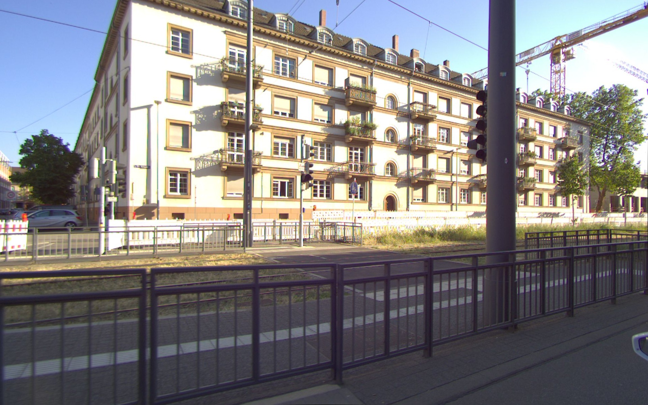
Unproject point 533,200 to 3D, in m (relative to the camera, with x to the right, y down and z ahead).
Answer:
(28.44, -0.56, 45.69)

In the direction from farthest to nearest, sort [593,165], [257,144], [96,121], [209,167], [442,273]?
[593,165], [96,121], [257,144], [209,167], [442,273]

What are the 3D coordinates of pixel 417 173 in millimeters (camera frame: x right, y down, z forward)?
(9424, -3115, 34506)

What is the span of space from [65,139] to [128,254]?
51338 millimetres

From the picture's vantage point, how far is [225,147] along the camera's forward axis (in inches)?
941

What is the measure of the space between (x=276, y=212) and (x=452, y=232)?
13858 mm

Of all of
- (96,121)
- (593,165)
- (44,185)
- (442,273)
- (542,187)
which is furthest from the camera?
(593,165)

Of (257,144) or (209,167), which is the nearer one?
(209,167)

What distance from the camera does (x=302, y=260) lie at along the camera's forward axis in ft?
31.4

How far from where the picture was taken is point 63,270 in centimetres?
804

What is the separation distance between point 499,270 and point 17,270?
10050 millimetres

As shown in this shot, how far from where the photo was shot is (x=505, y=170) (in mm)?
4189

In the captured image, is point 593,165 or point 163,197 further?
point 593,165

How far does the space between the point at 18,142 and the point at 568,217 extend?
2478 inches

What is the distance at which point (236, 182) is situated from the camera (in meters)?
25.2

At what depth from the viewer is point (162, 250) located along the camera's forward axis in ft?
34.0

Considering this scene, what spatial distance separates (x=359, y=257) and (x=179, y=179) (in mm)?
17558

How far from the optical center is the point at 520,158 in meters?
42.5

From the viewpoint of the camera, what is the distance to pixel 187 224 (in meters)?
12.7

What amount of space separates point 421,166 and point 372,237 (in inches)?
779

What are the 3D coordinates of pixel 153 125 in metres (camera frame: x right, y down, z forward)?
(-11.61, -5.14, 22.23)

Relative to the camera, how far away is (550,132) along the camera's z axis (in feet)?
158

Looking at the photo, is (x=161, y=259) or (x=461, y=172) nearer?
(x=161, y=259)
